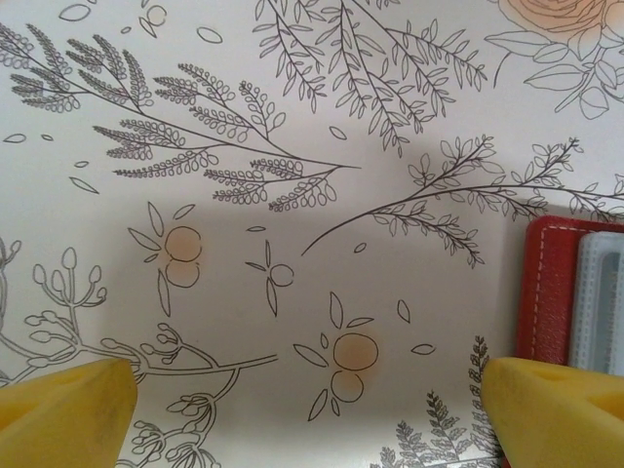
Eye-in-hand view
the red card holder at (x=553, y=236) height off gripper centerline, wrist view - 2.6 cm up
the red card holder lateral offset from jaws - 6.4 cm right
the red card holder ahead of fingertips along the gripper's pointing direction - 2.5 cm
